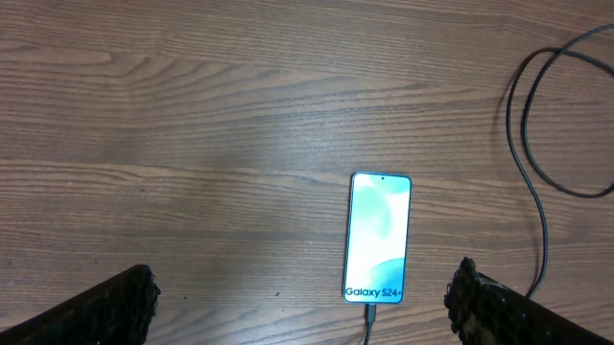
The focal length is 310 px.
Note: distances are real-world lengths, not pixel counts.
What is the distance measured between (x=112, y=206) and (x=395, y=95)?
35.6 centimetres

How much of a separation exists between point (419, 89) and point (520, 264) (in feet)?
0.893

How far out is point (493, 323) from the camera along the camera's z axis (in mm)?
78

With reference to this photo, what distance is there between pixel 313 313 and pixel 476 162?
284mm

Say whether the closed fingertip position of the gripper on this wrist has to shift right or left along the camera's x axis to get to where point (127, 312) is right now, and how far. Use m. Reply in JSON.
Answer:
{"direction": "left", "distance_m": 0.046}

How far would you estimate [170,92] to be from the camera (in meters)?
0.351

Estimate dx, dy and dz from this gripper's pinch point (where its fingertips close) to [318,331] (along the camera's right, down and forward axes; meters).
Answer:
(0.013, 0.158, 0.281)

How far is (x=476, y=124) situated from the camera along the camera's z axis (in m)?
0.406

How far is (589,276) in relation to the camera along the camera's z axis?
0.433m

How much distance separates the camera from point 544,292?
1.387ft

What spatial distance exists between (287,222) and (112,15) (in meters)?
0.304

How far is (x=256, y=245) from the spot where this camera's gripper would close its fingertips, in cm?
28.1

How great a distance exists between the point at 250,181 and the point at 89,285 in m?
0.209

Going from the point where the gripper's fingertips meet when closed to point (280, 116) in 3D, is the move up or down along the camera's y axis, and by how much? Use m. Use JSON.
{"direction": "up", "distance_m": 0.100}

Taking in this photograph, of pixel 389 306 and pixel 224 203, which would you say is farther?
pixel 389 306

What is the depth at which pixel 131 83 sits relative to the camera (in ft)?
1.132

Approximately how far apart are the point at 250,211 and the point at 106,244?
161 millimetres

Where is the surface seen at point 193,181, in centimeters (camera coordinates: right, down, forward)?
(-13.0, 1.0, 35.4)

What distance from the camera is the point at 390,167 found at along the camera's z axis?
38.9 centimetres

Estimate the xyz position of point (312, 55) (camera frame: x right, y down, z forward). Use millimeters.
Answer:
(5, -142, 375)

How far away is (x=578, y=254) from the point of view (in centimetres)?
43.0

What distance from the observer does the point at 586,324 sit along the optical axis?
43.3cm

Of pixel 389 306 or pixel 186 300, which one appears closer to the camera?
pixel 186 300

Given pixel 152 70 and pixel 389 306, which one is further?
pixel 389 306

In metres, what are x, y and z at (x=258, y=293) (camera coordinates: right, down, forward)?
(-0.058, 0.142, 0.365)
